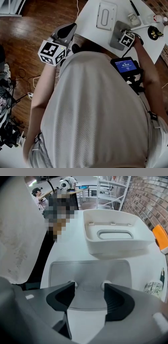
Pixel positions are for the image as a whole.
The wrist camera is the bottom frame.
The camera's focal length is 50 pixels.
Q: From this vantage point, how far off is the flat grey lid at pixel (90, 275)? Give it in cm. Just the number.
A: 15.1
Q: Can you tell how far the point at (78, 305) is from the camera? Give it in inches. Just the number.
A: 5.2
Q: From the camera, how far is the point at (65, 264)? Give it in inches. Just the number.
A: 6.8
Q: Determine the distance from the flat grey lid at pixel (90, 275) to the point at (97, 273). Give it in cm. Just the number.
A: 2.3
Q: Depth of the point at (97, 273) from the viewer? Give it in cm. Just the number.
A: 14.8
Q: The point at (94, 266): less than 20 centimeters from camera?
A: yep
